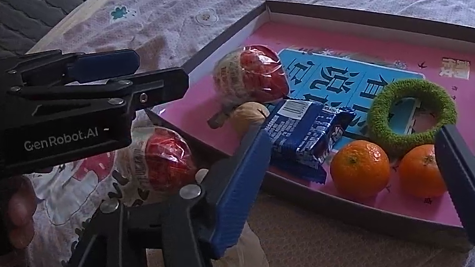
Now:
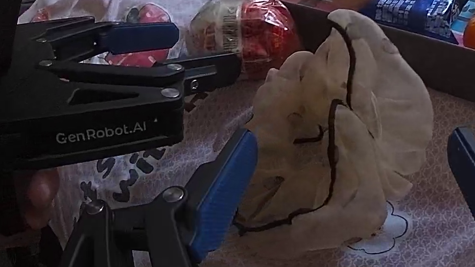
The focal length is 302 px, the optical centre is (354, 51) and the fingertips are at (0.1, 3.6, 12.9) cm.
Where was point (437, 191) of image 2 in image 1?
out of view
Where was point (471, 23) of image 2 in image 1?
[335, 157]
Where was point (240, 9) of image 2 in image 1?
[145, 145]
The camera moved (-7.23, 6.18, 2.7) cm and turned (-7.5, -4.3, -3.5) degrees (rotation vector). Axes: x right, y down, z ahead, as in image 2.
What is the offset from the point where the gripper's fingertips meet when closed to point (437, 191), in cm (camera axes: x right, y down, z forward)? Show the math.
Same point in image 1: out of view, so can't triangulate
Estimated depth ≈ 13.1 cm
Right of the camera ≈ 4.0 cm
Down from the camera ≈ 6.8 cm
From the fingertips = (right, down, depth) − fingertips = (4.0, 6.8, 13.1) − (0.1, 3.6, 12.9) = (3.9, 3.2, 0.2) cm
Is that point where the fingertips would close? no
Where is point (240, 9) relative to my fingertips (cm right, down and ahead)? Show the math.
Same point in image 1: (145, 145)
Lens distortion: too large to triangulate
Estimated depth ≈ 16.5 cm
Right of the camera ≈ -6.6 cm
Down from the camera ≈ -2.5 cm
From the fingertips = (right, down, depth) − fingertips = (-6.6, -2.5, 16.5) − (0.1, 3.6, 12.9) = (-6.7, -6.1, 3.6) cm
Is that point where the fingertips would close? no
